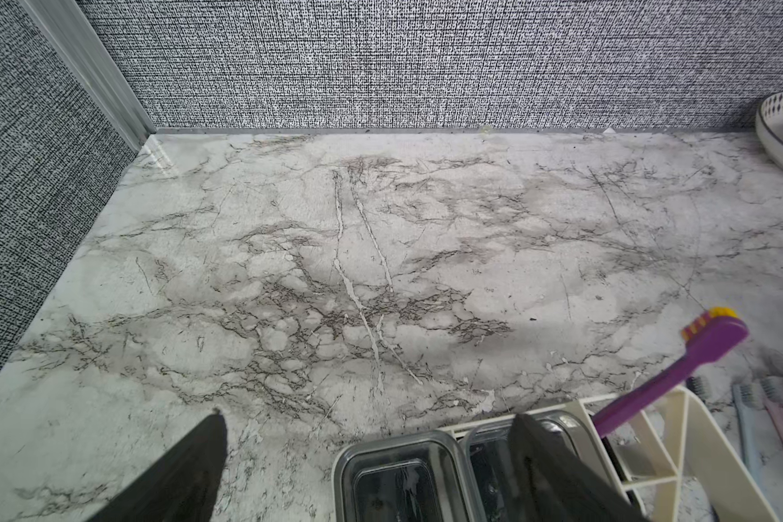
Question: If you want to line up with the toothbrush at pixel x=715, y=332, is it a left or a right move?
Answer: Right!

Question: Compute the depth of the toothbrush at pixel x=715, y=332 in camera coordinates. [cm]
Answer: 14 cm.

